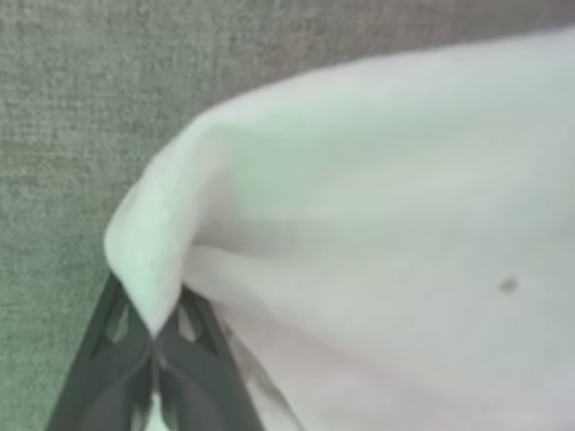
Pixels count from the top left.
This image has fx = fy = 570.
| estimated depth of pixel (469, 8) | 8.5 cm |
| camera range to pixel (235, 89) | 8.2 cm |
| spatial distance pixel (120, 67) to pixel (44, 105) | 1.3 cm |
| depth at pixel (44, 105) | 7.7 cm |
| pixel (55, 110) distance to camera | 7.7 cm |
| 3D distance between pixel (64, 281) and pixel (55, 110) | 2.8 cm |
| pixel (59, 236) → pixel (469, 8) length | 6.9 cm |
